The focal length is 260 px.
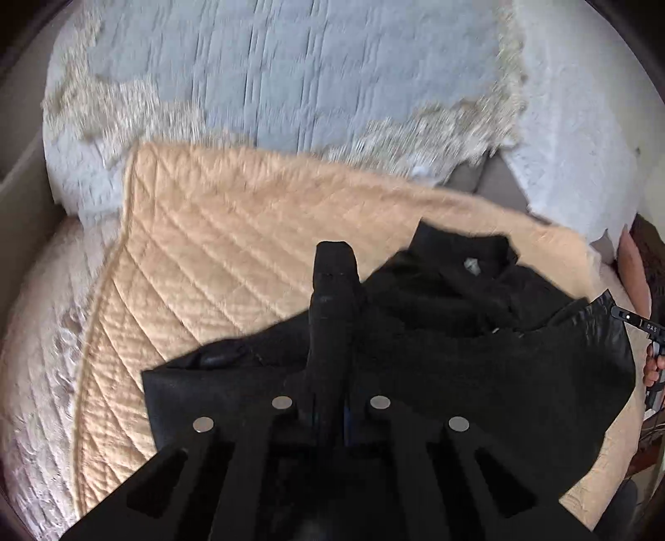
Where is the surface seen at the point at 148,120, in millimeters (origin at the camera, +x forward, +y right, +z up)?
(198, -213, 194)

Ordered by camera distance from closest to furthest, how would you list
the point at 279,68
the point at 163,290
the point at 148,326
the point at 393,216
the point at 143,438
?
the point at 143,438, the point at 148,326, the point at 163,290, the point at 279,68, the point at 393,216

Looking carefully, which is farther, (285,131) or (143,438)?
(285,131)

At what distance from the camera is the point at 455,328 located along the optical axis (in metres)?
0.162

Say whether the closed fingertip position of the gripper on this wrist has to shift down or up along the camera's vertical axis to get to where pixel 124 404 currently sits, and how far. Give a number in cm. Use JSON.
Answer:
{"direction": "down", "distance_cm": 4.8}

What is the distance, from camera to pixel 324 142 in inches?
10.56

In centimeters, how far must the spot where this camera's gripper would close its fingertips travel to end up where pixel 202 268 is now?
14.0

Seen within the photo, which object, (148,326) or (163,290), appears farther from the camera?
(163,290)

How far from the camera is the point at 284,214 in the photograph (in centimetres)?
26.8

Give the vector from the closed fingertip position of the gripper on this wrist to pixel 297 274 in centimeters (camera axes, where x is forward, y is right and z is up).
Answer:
(9.4, -2.7, 4.3)

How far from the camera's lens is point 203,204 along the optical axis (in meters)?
0.238

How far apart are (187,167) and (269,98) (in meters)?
0.117

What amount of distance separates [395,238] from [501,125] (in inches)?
11.27

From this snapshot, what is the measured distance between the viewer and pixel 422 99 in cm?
23.9

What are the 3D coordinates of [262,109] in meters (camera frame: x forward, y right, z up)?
(0.231, -0.075, 0.196)

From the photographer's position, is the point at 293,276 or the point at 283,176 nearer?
the point at 293,276

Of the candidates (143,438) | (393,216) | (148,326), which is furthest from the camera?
(393,216)

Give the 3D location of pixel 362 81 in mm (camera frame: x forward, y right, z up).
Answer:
(221, 38, 230)

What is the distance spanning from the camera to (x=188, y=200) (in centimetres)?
23.0

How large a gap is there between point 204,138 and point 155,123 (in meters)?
0.077

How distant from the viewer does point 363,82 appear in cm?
22.2

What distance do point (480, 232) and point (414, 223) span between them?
5.52 inches

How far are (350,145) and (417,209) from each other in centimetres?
12.7

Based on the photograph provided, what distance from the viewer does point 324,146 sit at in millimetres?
271

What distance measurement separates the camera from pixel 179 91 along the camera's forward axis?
0.633ft

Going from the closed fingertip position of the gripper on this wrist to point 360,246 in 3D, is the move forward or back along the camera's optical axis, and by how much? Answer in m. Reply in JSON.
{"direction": "forward", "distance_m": 0.134}

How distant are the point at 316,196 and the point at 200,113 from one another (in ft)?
0.578
